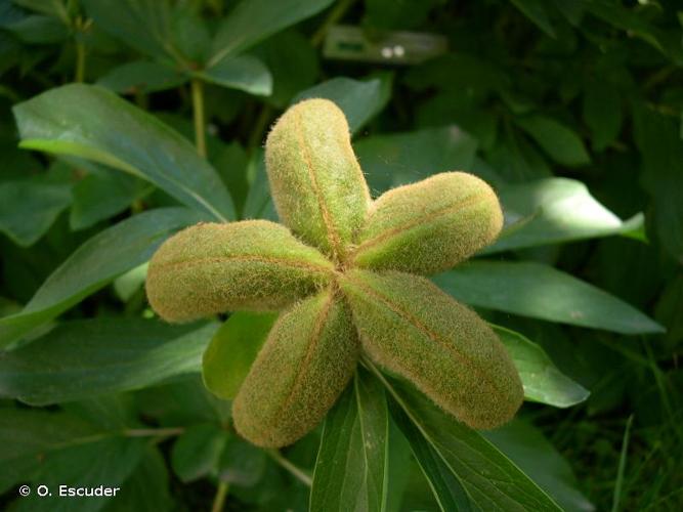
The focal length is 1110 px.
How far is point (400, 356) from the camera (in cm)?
20.6
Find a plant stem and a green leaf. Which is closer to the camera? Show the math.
Plant stem: pixel (199, 116), depth ~ 32.1 cm
Green leaf: pixel (544, 296), depth ~ 28.8 cm
Compare the depths: 28.8 < 32.1
Closer to the camera: green leaf
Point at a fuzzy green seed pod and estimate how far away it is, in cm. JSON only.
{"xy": [232, 269], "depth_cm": 21.0}
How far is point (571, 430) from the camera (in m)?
0.360
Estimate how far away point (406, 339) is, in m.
0.205
